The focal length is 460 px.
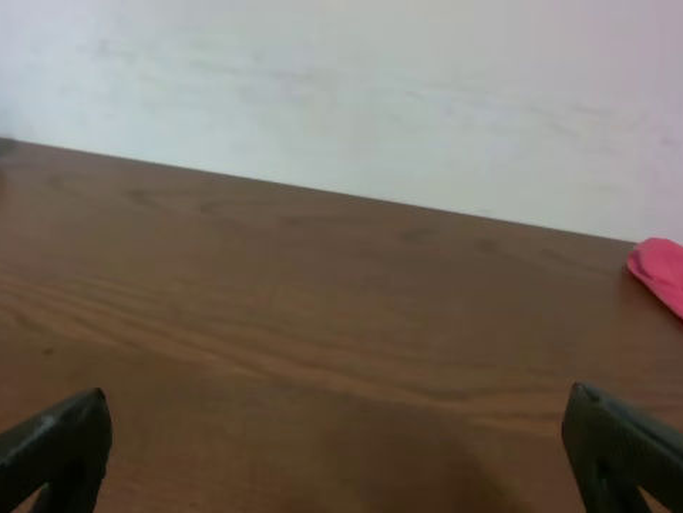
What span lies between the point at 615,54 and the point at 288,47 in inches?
13.74

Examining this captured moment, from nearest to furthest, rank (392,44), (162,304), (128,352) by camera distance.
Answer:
(128,352), (162,304), (392,44)

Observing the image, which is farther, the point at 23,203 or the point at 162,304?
the point at 23,203

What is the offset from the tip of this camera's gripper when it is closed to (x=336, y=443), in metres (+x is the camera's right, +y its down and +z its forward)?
(-0.001, 0.081, 0.190)

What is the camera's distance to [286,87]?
550mm

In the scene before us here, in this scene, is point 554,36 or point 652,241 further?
point 652,241

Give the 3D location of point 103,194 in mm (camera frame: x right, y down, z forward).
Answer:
(-281, -73, 536)

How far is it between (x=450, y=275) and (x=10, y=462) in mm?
433

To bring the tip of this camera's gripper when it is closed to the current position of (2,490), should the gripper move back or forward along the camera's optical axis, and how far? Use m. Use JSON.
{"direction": "back", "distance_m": 0.030}

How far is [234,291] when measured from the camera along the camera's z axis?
40.5cm

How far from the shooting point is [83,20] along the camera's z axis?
1.821 feet

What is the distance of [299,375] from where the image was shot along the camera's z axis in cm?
32.9

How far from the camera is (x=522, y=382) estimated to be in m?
0.350

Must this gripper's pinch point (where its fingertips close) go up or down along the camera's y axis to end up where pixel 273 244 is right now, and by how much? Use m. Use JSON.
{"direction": "up", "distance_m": 0.047}

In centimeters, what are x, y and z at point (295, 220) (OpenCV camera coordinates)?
(-5.3, -4.2, 53.3)

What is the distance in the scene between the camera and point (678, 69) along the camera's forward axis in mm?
470

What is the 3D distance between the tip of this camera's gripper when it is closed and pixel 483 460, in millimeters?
231

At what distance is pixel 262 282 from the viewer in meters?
0.420

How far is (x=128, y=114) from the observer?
603 mm

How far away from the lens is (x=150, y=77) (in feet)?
1.885

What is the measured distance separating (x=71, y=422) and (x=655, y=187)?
61.5cm

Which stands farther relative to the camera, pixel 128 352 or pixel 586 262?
pixel 586 262

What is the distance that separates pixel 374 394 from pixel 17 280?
0.313 meters

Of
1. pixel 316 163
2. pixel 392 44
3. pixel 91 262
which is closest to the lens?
pixel 91 262

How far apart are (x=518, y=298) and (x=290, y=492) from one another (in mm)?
291

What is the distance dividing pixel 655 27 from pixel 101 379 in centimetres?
58.4

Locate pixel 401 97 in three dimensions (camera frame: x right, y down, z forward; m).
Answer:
(0.070, -0.183, 0.532)
